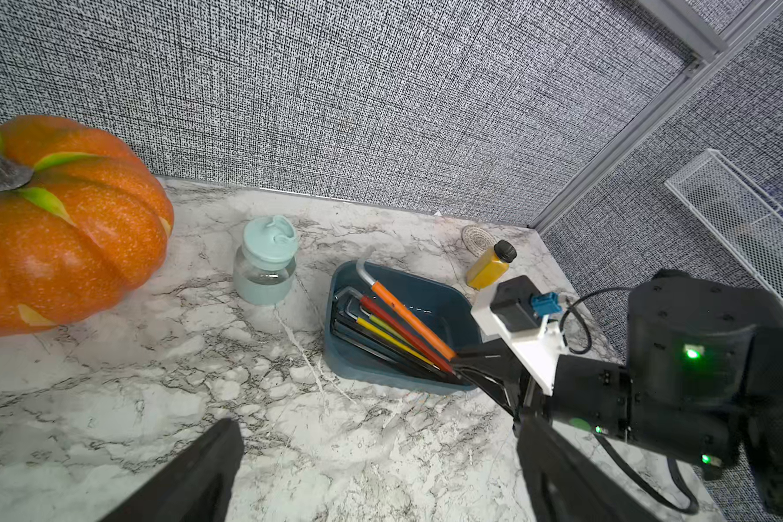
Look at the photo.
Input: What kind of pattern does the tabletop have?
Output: White and grey marble veining
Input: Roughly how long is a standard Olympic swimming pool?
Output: 50 metres
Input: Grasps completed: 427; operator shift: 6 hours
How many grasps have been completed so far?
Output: 427 grasps have been completed.
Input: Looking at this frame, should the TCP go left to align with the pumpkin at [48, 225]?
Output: yes
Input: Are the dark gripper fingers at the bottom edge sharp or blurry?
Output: Blurry
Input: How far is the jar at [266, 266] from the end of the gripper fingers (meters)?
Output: 0.293 m
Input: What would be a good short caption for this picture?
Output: Robot arm reaching over a bin of hex keys
